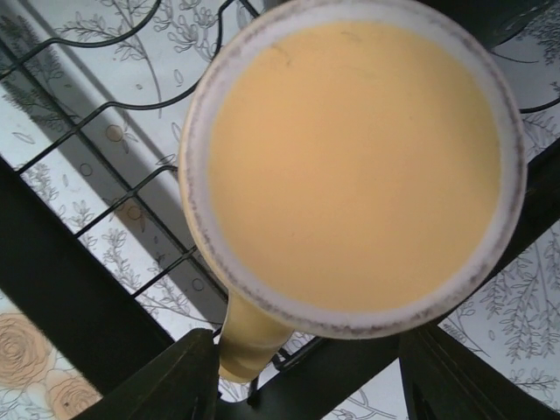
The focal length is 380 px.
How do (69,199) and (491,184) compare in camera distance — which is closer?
(491,184)

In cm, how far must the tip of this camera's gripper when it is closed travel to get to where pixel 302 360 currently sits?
7.5

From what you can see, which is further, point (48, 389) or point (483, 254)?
point (48, 389)

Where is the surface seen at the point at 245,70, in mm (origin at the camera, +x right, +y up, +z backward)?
(-6, 24, -64)

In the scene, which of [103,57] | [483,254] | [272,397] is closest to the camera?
[483,254]

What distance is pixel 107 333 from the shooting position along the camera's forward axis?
0.472 ft

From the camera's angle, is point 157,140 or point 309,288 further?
point 157,140

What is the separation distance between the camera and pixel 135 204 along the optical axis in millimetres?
192

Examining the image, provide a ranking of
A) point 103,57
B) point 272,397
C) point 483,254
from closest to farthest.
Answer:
point 483,254, point 272,397, point 103,57

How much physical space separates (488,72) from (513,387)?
5.4 cm

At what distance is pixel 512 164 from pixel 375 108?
0.027 m

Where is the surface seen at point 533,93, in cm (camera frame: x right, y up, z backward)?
(12.9, 5.9, -18.0)

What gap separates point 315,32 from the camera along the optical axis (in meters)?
0.064

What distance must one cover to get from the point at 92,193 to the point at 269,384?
12.6 centimetres

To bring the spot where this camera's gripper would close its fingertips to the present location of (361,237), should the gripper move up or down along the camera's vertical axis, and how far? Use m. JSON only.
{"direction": "up", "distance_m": 0.030}

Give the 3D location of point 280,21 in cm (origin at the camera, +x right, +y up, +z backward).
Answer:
(0.0, 3.2, -6.4)

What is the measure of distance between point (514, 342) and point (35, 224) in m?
0.232

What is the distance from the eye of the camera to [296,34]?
0.064 metres

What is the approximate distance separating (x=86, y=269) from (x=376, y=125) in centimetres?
14.2

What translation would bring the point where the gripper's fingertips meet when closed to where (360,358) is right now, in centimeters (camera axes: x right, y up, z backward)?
(2.0, -1.9, -3.9)

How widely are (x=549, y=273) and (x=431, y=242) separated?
6.67 inches

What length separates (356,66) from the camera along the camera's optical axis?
0.209 ft

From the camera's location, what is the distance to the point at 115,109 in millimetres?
190

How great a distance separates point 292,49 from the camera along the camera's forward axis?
64mm

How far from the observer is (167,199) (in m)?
0.191

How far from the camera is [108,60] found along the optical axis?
0.621 ft

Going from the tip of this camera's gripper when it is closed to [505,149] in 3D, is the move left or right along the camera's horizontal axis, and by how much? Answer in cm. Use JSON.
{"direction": "right", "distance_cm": 3.1}
